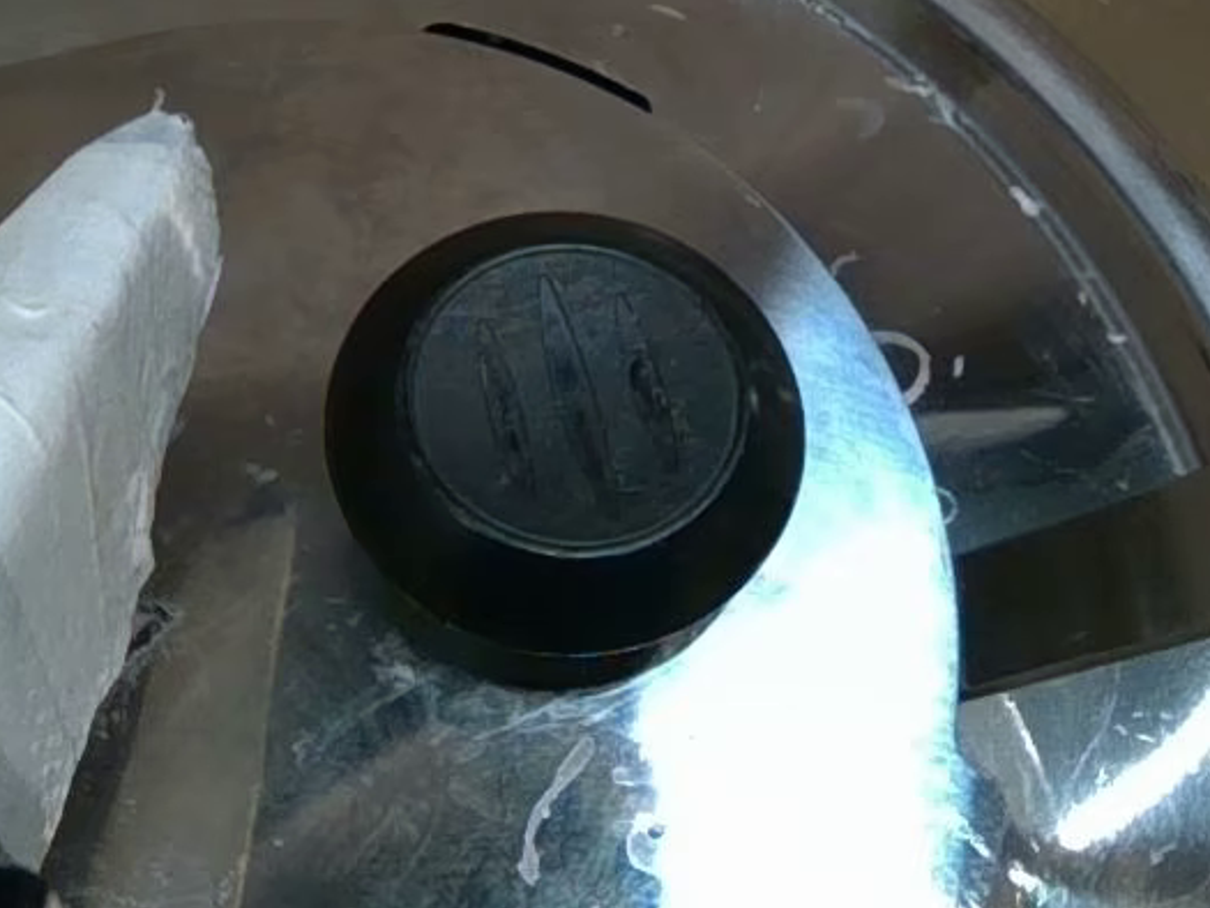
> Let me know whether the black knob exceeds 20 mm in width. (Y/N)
Y
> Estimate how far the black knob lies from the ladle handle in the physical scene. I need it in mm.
61 mm
